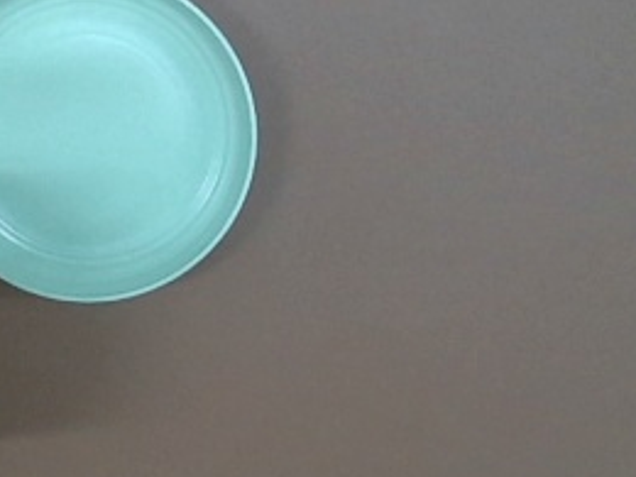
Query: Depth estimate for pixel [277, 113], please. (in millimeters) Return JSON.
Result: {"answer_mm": 577}
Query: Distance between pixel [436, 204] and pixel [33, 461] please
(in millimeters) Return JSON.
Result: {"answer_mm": 315}
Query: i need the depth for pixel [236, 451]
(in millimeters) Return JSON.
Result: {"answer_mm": 640}
